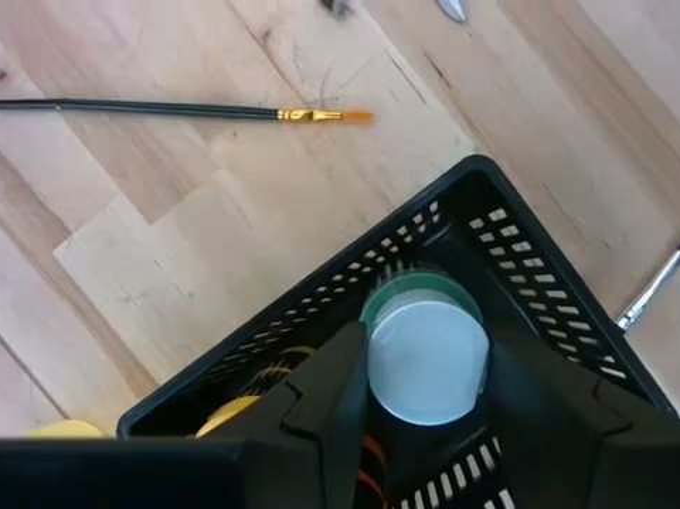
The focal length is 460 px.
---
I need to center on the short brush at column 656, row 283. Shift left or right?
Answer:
right
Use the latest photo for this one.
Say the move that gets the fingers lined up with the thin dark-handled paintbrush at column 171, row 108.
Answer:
4 inches to the left and 2 inches up in the gripper's own frame.
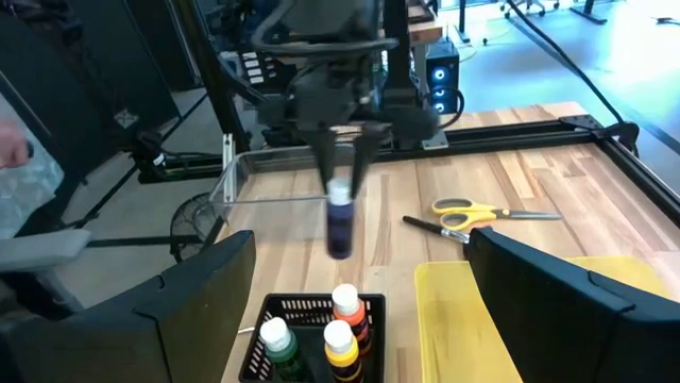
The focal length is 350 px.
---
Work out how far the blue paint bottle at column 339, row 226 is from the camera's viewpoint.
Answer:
About 15 inches.
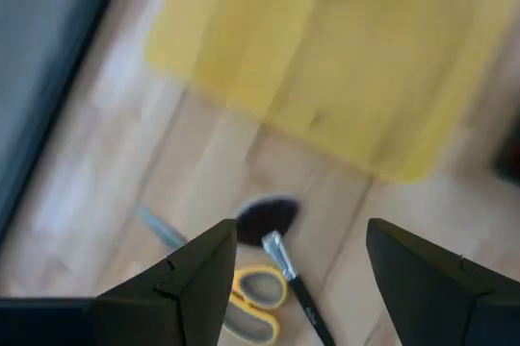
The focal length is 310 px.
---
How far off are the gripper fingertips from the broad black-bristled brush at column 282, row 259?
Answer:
That's about 8 inches.
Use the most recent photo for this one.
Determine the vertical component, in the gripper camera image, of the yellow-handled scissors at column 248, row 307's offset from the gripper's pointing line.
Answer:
6 inches down.
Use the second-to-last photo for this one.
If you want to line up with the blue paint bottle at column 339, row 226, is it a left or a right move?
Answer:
My answer: left.
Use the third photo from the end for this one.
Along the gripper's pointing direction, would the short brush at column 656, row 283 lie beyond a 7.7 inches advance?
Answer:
no
